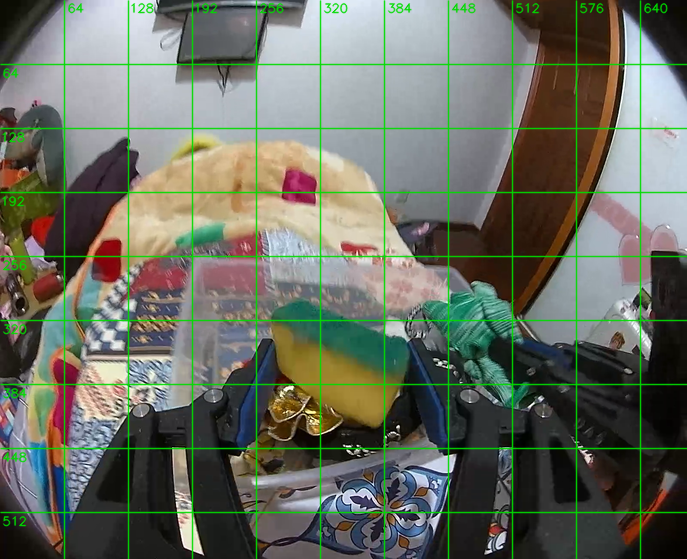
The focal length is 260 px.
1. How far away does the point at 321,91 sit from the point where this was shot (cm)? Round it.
112
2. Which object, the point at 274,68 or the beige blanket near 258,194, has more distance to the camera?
point at 274,68
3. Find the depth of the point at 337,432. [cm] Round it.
10
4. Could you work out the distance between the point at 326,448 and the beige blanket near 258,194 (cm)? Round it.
54
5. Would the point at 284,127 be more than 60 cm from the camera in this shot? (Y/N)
Y
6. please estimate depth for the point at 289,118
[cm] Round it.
117
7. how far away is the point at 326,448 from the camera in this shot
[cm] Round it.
10
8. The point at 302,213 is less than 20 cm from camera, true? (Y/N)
N
